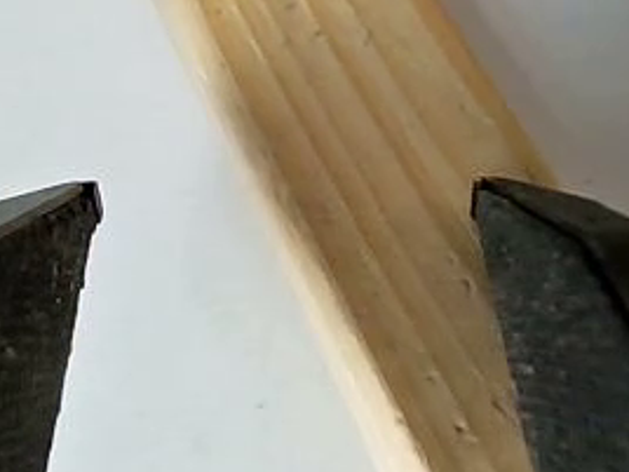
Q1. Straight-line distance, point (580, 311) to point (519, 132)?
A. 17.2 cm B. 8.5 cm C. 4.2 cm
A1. C

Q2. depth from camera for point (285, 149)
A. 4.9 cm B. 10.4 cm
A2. B

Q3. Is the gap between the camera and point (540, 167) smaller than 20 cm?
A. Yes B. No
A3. A

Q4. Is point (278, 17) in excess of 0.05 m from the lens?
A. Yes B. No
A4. A

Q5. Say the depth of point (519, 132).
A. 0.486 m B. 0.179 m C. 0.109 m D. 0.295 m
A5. C

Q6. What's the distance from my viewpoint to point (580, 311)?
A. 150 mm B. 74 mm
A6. B

